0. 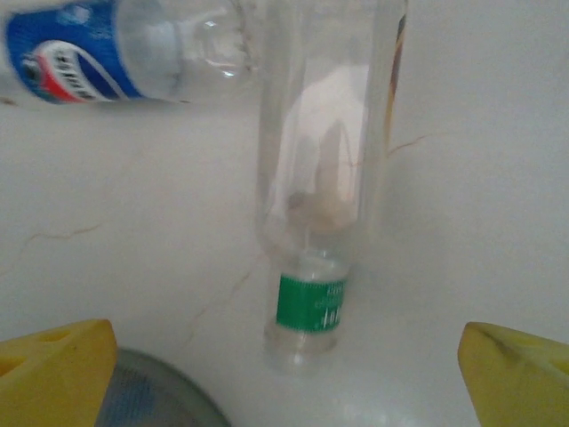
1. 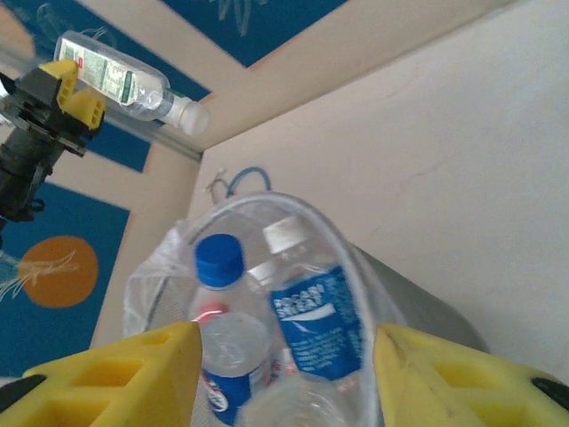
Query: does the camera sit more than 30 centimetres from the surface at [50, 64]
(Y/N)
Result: Y
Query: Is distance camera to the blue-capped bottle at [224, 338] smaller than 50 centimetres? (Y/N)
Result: Y
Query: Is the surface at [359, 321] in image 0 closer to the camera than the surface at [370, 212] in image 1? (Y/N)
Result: Y
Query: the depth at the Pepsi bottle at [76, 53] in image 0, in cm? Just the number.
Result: 18.2
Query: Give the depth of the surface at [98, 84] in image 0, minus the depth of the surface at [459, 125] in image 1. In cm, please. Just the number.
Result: -28.9
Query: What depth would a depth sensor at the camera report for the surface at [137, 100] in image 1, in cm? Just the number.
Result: 42.0
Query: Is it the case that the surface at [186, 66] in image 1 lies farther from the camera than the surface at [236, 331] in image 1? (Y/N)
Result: Y
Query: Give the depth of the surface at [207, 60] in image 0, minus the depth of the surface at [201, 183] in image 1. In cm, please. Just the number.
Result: -79.2
